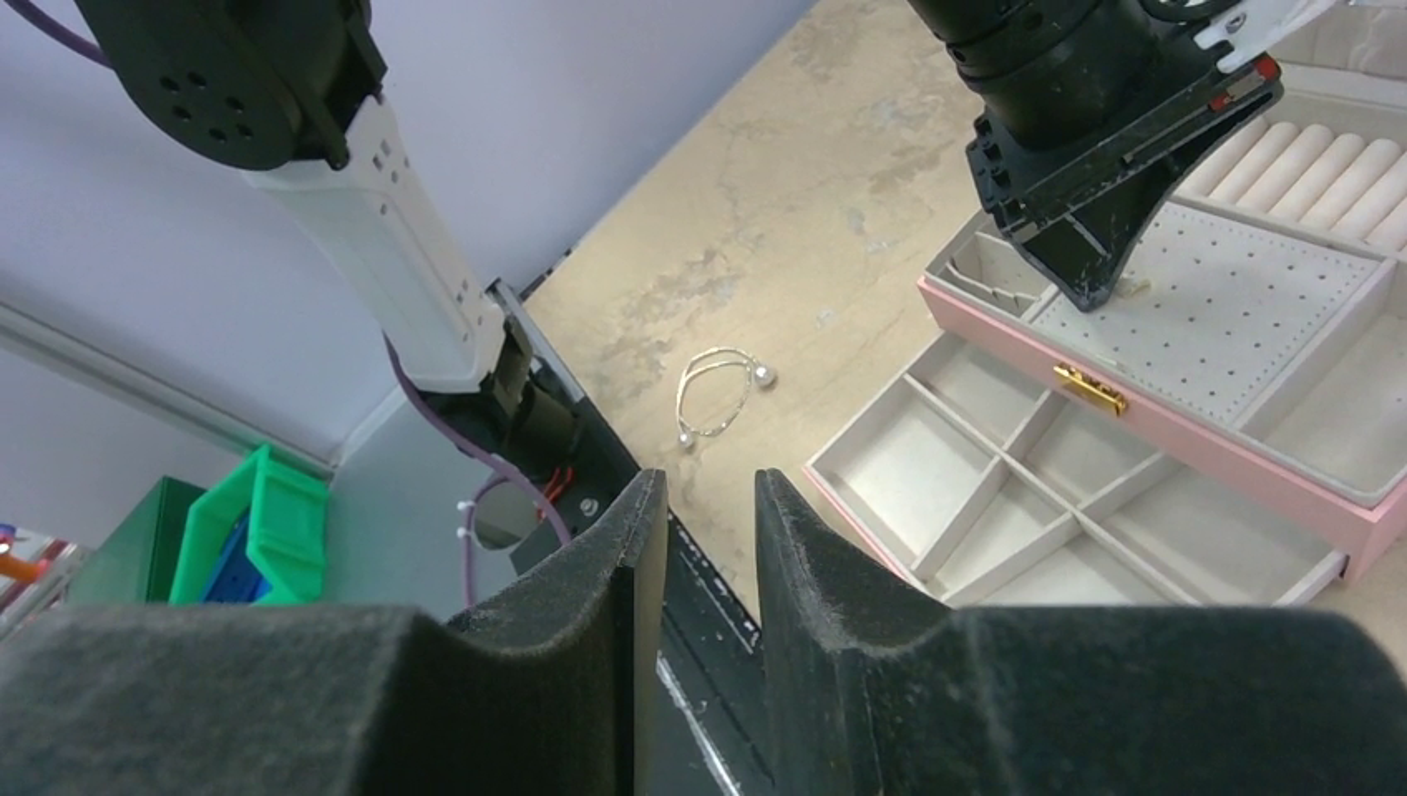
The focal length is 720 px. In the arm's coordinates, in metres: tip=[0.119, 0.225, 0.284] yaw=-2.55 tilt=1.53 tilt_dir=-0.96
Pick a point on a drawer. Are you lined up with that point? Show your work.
Drawer: pixel (1017, 506)
Spot straight below the gripper: (1012, 728)
Offset right in the picture ~ 0.029 m
Offset up in the picture ~ 0.108 m
Picture right, in the arm's axes = (cos(yaw), sin(yaw)) = (cos(-2.55), sin(-2.55)) = (-0.830, -0.558)
Picture up, in the arm's axes = (-sin(yaw), cos(yaw)) = (0.558, -0.830)
Move = offset right * picture right + offset up * picture up = 0.029 * (-0.830, -0.558) + 0.108 * (0.558, -0.830) = (0.036, -0.106) m
Goal = tip + move = (0.119, 0.225) + (0.036, -0.106) = (0.155, 0.119) m
Distance to move = sqrt(0.036**2 + (-0.106)**2) = 0.112 m
Lined up (within 0.02 m)? 0.112 >= 0.02, so no
